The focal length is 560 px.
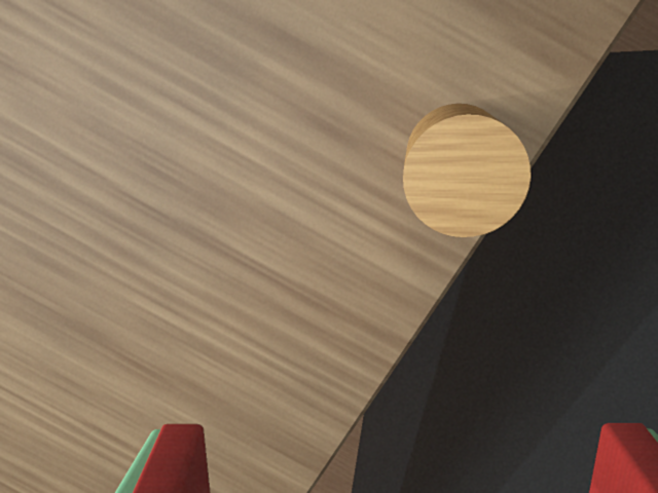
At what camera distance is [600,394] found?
0.321 meters

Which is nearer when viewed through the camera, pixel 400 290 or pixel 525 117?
pixel 525 117

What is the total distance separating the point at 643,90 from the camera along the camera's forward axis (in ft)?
1.611

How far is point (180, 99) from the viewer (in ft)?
0.725

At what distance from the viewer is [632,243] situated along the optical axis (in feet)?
1.227

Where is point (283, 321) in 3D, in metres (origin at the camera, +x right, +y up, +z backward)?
(-0.020, -0.033, -0.245)

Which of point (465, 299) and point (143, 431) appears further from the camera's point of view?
point (465, 299)

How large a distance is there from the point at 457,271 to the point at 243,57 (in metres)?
0.119

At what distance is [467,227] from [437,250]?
0.052m

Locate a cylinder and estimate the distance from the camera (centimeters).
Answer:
[465, 171], 16.8 centimeters

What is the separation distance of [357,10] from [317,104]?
0.036m

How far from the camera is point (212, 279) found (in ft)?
0.801

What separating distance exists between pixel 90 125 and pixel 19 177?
4.3 centimetres

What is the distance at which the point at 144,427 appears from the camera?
27.5cm

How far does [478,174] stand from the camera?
6.58 inches

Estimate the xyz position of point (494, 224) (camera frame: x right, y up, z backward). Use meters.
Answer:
(0.050, 0.007, -0.171)

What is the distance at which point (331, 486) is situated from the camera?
1.164 meters

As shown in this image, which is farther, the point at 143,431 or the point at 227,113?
the point at 143,431
